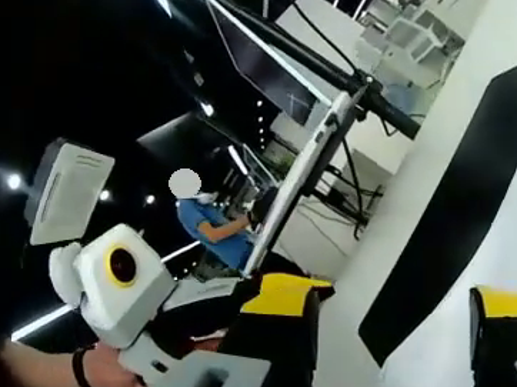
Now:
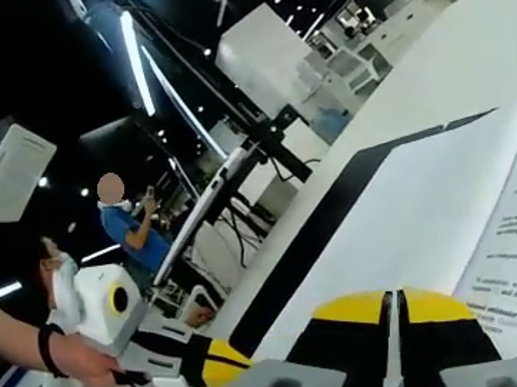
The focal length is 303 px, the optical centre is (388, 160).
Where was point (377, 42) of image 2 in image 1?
[434, 7]
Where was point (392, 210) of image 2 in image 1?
out of view
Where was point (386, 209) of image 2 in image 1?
out of view
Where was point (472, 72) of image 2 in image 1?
out of view
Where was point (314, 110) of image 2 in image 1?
hidden
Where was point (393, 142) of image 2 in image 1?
out of view
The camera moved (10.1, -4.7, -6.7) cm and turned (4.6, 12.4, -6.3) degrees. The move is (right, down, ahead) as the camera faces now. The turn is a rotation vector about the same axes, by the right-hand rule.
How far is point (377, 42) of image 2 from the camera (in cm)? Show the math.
Same point in image 1: (434, 7)
Lens distortion: too large to triangulate
Depth: about 271.8 cm
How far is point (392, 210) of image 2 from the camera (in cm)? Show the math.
Same point in image 1: out of view, so can't triangulate
Depth: about 24.2 cm
